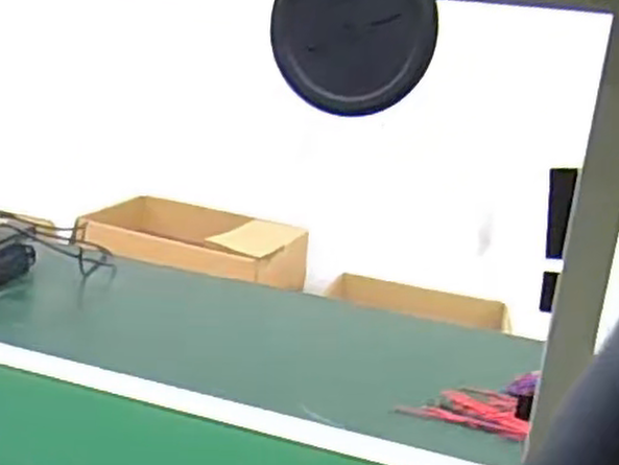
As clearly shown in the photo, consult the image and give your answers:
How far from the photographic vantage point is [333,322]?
3.908ft

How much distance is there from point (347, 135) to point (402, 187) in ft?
0.943

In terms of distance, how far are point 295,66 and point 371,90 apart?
0.102ft

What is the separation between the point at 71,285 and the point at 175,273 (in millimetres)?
171

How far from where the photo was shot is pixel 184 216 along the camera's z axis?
8.670 ft

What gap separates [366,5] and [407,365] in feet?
2.928

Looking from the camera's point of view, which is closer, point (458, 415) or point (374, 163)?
point (458, 415)

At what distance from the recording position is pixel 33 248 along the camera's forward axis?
120.9cm

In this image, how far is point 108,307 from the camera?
1233 millimetres

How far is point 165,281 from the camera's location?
4.189 feet

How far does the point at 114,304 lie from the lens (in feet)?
4.067

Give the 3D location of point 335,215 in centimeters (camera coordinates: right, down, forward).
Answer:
(10.0, -6.4, 298.0)

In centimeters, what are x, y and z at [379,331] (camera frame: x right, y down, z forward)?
(10.4, 14.8, 116.2)

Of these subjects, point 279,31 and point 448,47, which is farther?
point 448,47

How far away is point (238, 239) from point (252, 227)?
0.185 ft

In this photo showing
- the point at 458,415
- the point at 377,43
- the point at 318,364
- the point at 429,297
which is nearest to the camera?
the point at 377,43

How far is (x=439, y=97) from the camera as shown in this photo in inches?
107.36

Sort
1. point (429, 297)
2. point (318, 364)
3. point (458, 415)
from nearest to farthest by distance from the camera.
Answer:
point (458, 415)
point (318, 364)
point (429, 297)

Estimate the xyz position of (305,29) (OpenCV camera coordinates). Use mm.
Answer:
(-2, -76, 293)

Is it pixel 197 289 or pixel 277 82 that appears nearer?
pixel 197 289

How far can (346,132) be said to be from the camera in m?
2.918

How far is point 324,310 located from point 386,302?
3.718 ft

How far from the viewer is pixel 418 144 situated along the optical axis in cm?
280.8
